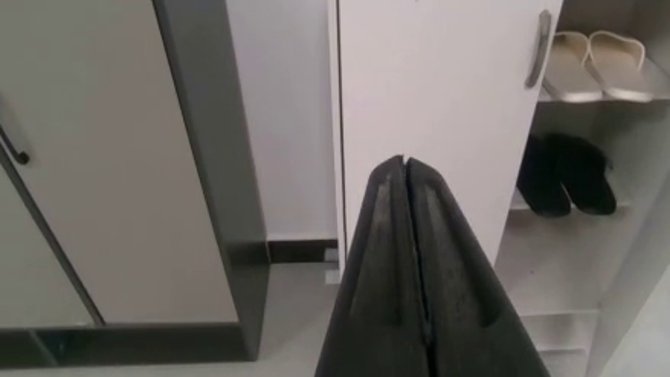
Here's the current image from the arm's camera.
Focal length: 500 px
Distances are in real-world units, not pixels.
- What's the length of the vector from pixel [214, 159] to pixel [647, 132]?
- 27.9 inches
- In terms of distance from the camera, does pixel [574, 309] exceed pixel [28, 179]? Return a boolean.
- true
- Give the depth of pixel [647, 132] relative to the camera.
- 31.7 inches
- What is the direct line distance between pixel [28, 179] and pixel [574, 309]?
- 38.0 inches
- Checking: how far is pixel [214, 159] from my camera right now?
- 31.3 inches
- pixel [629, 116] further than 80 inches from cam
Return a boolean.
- false
